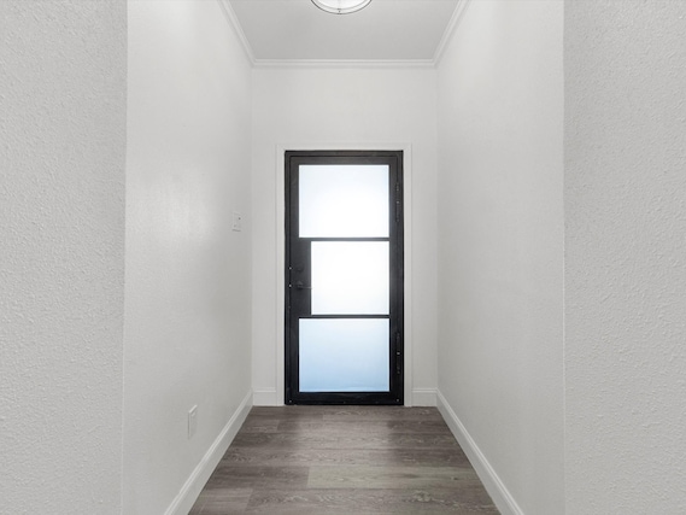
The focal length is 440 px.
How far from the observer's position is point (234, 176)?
2.90 meters

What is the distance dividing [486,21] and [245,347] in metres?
2.57

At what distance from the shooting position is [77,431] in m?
0.69

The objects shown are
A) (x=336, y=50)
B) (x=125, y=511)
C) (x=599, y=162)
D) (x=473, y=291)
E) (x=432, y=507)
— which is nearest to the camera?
(x=599, y=162)

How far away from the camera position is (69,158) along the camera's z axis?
657 millimetres

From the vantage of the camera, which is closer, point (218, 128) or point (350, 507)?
point (350, 507)

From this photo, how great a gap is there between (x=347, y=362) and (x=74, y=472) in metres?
2.93

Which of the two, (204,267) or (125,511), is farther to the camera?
(204,267)

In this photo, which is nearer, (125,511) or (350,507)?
(125,511)

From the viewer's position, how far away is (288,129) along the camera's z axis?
11.4 feet

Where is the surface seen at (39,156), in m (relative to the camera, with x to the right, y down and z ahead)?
(-0.40, -0.13, 0.58)

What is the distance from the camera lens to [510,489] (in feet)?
6.20

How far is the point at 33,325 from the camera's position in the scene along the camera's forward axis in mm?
582

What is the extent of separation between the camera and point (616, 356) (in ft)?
2.53

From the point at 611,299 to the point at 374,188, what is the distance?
283 cm

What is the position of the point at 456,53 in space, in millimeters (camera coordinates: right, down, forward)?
(732, -1318, 2848)

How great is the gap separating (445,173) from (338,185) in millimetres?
858

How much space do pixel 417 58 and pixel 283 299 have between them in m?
2.15

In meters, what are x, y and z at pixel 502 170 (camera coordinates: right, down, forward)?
(0.72, -0.39, 2.00)

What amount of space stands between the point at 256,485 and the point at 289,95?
2.73m

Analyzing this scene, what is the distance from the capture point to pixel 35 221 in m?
0.58

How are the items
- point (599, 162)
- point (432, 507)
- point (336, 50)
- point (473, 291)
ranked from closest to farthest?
1. point (599, 162)
2. point (432, 507)
3. point (473, 291)
4. point (336, 50)

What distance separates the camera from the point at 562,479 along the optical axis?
1421 mm
